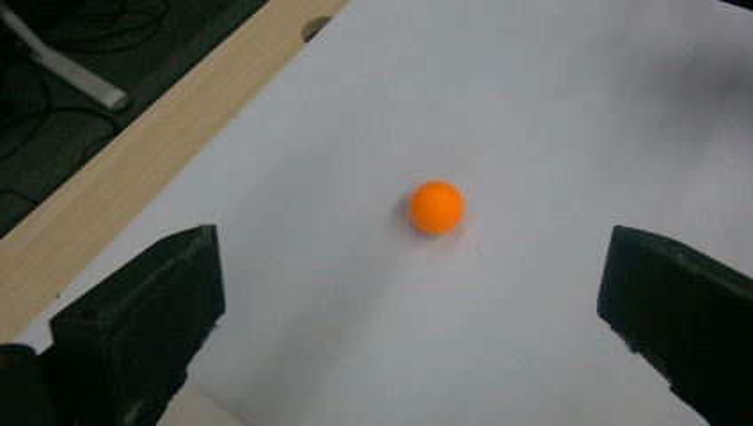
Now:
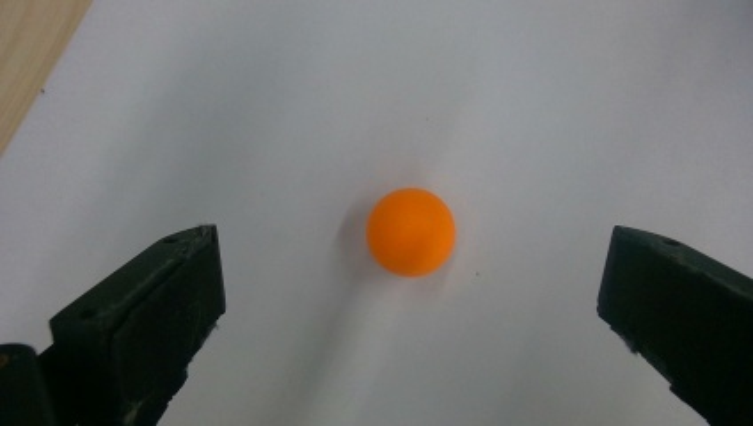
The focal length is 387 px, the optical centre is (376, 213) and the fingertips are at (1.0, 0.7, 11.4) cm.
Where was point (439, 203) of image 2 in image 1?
[453, 193]
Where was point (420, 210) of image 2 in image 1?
[441, 192]
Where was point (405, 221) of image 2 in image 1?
[430, 200]
